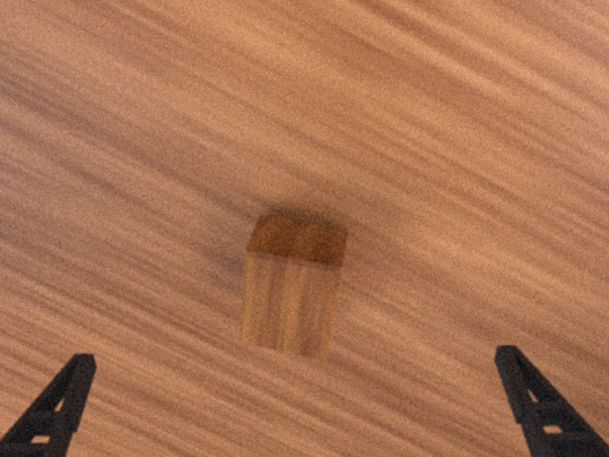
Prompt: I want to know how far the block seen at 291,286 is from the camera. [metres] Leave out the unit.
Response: 0.166

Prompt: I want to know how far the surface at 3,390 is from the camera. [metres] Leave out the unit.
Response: 0.238

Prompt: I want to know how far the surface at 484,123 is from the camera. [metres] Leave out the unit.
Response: 0.155

